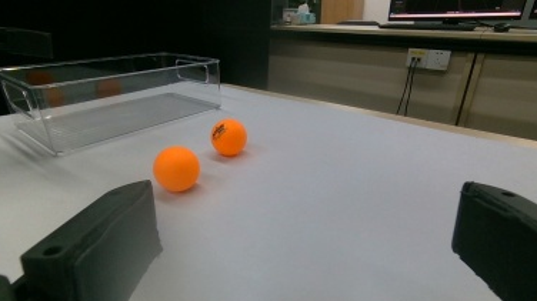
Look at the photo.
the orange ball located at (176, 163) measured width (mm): 38
